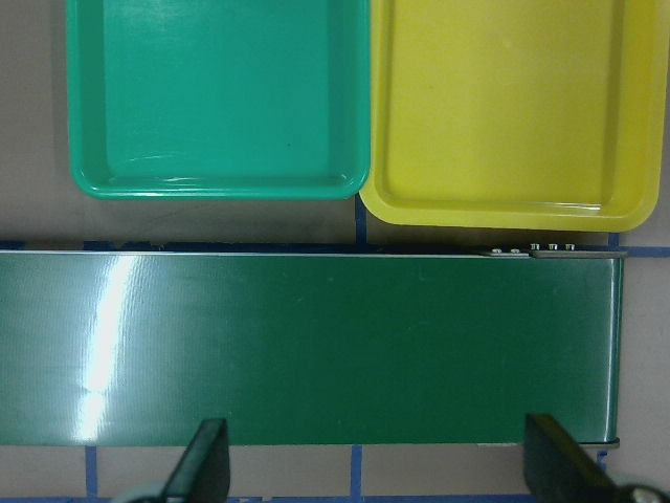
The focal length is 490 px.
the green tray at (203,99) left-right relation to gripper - left
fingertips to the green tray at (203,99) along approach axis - 11.1 in
